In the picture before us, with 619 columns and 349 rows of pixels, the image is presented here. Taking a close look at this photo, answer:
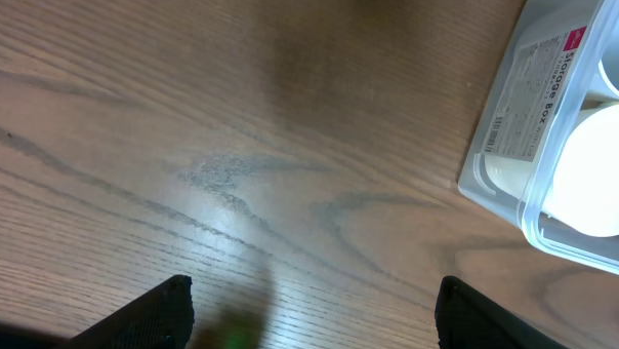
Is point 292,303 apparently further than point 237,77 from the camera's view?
Yes

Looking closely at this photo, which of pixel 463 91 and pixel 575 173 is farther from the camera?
pixel 463 91

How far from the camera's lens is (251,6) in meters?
0.238

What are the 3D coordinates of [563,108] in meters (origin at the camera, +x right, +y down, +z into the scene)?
(0.133, -0.035, 0.172)

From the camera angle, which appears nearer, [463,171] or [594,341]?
[463,171]

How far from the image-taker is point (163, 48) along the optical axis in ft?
0.778

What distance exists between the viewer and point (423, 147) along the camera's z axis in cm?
26.6

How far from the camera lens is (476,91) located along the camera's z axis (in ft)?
0.862

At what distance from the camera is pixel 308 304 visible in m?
0.281

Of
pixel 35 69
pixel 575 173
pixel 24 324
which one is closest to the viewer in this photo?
pixel 575 173

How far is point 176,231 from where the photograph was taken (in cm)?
26.1

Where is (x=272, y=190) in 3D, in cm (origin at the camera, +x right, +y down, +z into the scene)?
(-2.9, 1.2, 26.2)

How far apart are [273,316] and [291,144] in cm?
14.6

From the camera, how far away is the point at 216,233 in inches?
10.38

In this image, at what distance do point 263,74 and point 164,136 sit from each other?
86 mm

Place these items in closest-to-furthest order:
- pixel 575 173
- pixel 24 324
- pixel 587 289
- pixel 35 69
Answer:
pixel 575 173 < pixel 35 69 < pixel 24 324 < pixel 587 289

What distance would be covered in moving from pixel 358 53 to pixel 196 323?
0.825 ft

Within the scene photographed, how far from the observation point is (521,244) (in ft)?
0.949

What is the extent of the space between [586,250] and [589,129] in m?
0.070

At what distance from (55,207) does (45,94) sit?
82 mm

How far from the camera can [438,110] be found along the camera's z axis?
263 millimetres

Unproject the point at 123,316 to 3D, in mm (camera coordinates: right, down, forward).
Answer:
(-39, 30, 69)

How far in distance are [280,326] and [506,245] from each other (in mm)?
209
